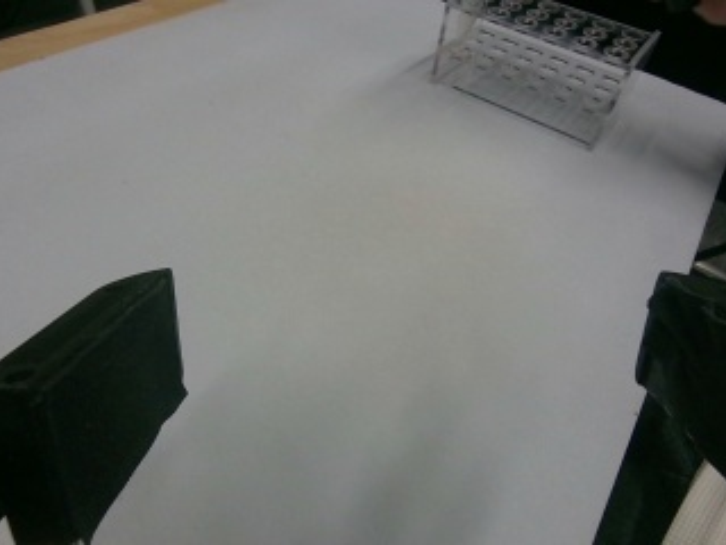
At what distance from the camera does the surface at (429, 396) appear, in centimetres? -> 23.6 centimetres.
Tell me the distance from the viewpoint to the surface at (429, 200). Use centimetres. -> 33.5 centimetres.
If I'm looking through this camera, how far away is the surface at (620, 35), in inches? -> 15.5 inches.
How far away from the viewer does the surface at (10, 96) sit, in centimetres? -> 36.6 centimetres.
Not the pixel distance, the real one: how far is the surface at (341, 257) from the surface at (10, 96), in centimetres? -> 29.0 centimetres.
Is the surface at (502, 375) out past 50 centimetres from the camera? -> No.
